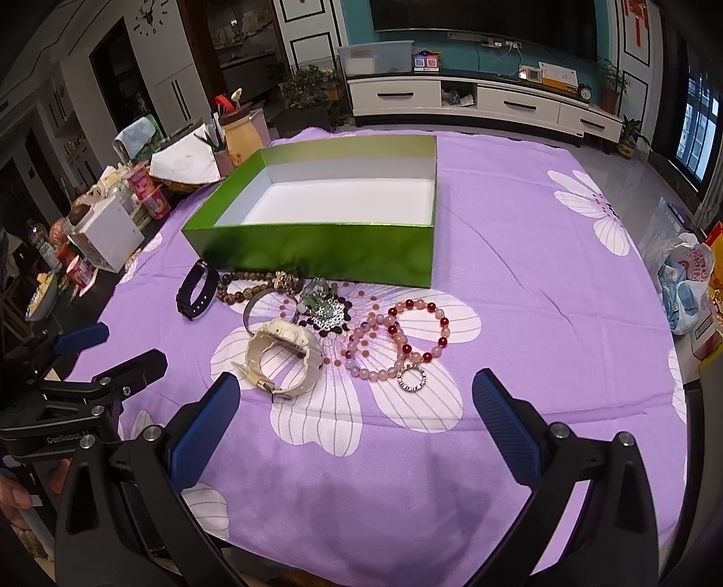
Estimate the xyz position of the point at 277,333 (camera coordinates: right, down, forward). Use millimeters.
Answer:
(-62, 31, 206)

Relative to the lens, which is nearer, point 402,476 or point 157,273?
point 402,476

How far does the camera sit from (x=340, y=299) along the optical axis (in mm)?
267

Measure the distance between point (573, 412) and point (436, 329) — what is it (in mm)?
145

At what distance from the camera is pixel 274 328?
209 millimetres

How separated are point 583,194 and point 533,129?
1.672 meters

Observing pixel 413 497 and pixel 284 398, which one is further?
pixel 284 398

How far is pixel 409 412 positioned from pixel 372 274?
130 mm

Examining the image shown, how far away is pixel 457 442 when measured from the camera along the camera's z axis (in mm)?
171

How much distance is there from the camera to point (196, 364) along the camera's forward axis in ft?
0.803

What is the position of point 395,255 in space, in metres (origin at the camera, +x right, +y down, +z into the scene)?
(0.032, -0.032, 0.234)

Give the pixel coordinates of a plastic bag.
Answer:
(687, 280)

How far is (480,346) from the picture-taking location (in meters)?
0.214

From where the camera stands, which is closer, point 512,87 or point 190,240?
point 190,240

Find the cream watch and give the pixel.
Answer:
(280, 352)

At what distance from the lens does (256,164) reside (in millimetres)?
387

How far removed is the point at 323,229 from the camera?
228 mm

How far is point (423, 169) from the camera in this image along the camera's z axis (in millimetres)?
361

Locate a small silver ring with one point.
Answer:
[411, 378]

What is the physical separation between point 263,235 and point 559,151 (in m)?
0.606
